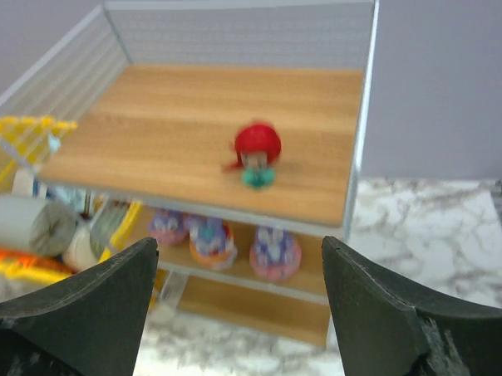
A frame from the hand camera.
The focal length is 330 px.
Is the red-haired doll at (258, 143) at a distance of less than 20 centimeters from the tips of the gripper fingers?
Yes.
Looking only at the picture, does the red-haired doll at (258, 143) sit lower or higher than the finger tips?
Higher.
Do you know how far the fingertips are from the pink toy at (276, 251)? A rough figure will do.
roughly 9 inches
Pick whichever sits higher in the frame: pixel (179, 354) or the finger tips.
The finger tips.
